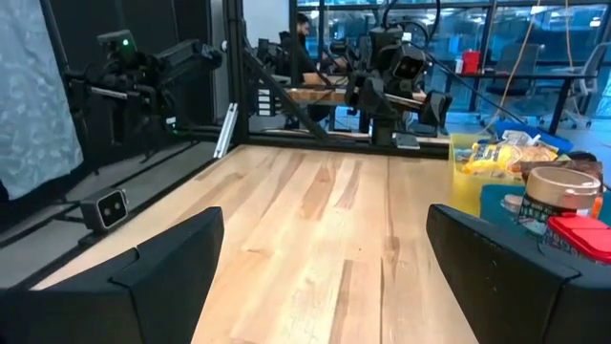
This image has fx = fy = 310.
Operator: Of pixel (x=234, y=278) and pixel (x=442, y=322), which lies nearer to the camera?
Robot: Pixel (x=442, y=322) is in front.
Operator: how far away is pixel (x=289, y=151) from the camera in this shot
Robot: Roughly 30.4 inches from the viewpoint.
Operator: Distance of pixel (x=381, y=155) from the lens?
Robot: Depth: 29.4 inches.
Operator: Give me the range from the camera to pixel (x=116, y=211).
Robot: Depth: 16.9 inches.
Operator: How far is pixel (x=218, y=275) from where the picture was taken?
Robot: Approximately 13.8 inches.
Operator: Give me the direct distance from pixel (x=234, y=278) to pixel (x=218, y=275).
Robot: Just about 0.8 inches.
